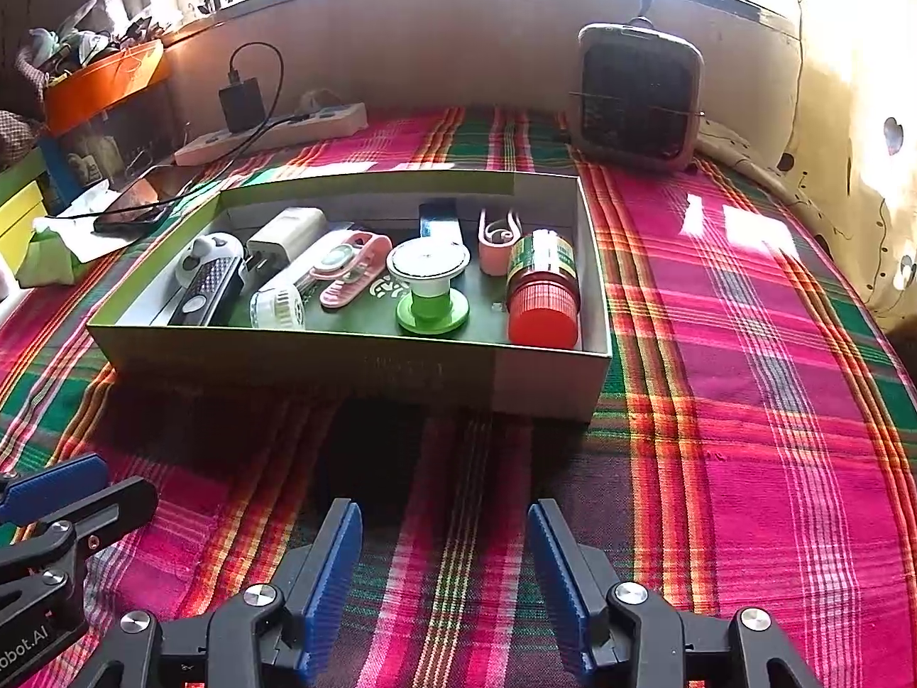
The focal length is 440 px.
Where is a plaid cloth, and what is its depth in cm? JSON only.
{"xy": [760, 451], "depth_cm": 14.1}
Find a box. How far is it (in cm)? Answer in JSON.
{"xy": [433, 371], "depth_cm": 14.9}
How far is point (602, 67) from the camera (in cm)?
26.9
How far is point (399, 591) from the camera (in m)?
0.124
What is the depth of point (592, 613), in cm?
7.1
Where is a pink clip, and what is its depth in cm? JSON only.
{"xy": [354, 275], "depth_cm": 21.0}
